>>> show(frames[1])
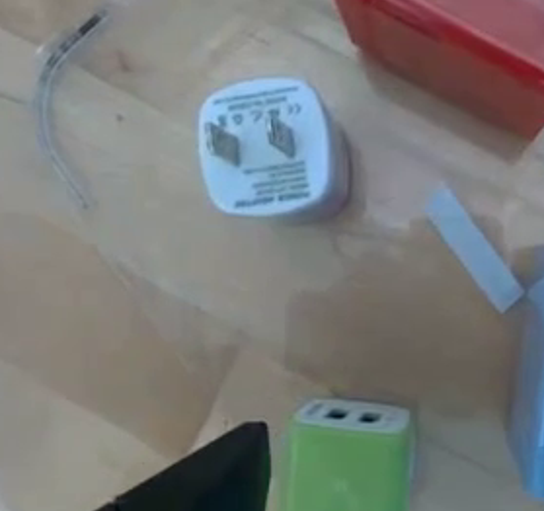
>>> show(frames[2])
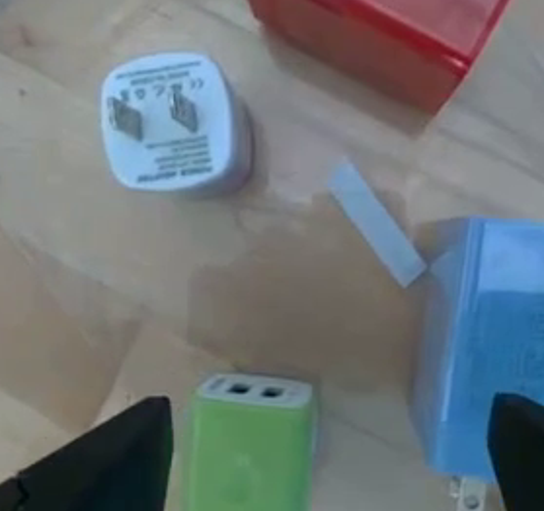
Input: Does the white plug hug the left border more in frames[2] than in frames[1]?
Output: Yes
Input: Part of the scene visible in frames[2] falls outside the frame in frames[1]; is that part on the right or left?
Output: Right
